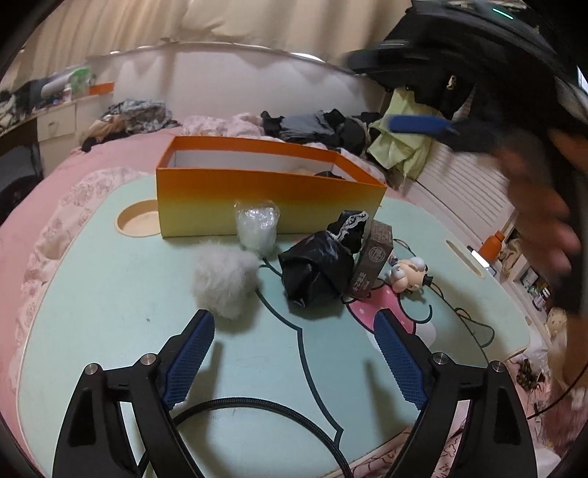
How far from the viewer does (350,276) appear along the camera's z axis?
0.540ft

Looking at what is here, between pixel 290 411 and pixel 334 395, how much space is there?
1.12 inches

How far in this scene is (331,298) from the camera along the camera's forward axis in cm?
15.9

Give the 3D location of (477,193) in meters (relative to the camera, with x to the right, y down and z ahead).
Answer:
(0.771, -0.239, 0.695)

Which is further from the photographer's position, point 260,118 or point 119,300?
point 260,118

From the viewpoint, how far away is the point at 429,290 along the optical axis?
211mm

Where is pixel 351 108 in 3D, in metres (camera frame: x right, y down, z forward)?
(0.388, -0.947, 1.262)

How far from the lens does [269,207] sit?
20.1 centimetres

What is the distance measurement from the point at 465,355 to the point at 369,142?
4.163ft

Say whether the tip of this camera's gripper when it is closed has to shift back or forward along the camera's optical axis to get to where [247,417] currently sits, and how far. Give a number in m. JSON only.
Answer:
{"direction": "back", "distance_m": 0.038}

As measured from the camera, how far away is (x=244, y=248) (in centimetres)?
19.8

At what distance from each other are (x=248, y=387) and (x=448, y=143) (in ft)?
0.747

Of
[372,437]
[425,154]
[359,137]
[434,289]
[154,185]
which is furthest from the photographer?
[359,137]

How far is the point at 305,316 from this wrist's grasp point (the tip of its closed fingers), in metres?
0.029

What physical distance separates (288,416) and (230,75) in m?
1.490

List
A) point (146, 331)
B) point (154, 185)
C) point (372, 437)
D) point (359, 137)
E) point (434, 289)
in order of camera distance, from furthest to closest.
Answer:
point (359, 137) > point (154, 185) > point (434, 289) > point (146, 331) > point (372, 437)

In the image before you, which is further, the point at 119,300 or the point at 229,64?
the point at 229,64

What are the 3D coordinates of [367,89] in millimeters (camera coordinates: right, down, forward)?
(498, -1083, 1185)

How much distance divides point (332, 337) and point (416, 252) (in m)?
0.197

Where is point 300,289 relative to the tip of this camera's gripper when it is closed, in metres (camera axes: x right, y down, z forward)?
(0.004, -0.009, 0.019)

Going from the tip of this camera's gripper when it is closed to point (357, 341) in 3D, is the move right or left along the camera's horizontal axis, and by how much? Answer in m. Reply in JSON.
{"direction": "right", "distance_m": 0.045}

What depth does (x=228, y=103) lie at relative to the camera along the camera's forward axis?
3.668ft

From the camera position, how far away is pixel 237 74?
1010 millimetres

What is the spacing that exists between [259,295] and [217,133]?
94.1 centimetres

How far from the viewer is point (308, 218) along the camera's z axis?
8.94 inches

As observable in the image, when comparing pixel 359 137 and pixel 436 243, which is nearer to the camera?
pixel 436 243

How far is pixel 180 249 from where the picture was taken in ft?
0.583
